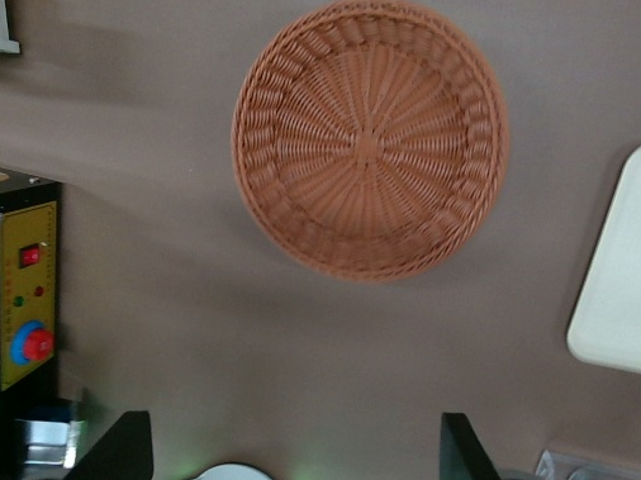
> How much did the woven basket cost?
The photo can't tell us that.
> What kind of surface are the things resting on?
They are on a plain, smooth greyish-brown surface.
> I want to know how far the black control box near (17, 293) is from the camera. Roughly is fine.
24 in or so.
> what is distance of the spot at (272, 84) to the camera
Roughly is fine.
The camera is 22 in from the spot at (272, 84).
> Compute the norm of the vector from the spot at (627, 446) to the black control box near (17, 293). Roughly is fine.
The distance is about 31 in.
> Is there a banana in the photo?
No, there isn't one.
